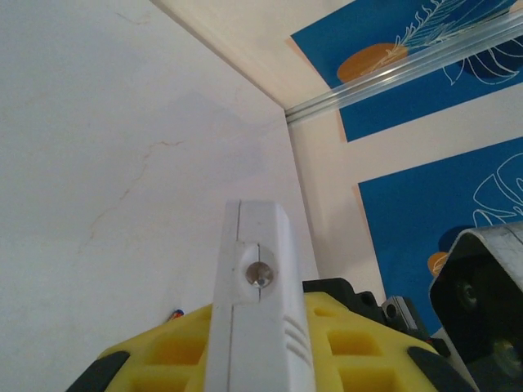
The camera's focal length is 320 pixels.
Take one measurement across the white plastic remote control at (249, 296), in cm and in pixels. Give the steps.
Actual size ≈ 1.8 cm
Edges: (213, 296), (303, 296)
Apparent size = 303 - 213 = 90 px
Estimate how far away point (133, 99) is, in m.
0.38
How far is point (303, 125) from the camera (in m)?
0.89
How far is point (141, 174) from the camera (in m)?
0.36
